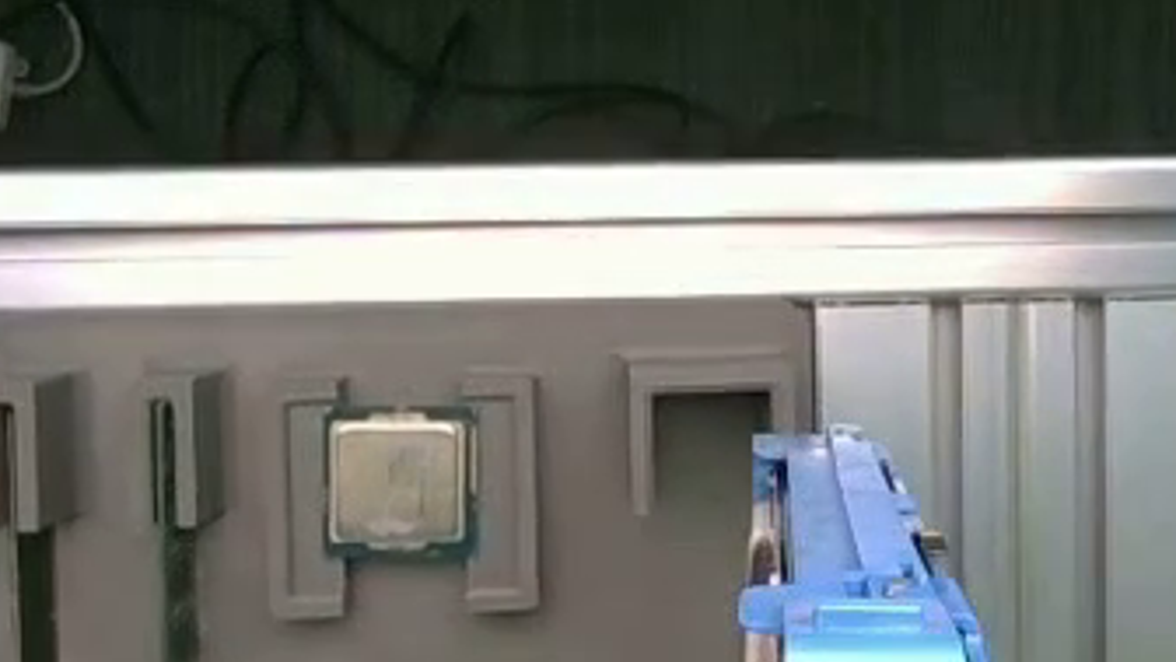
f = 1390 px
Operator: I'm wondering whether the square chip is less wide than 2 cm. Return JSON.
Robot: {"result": false}
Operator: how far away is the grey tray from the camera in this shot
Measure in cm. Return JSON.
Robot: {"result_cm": 35.4}
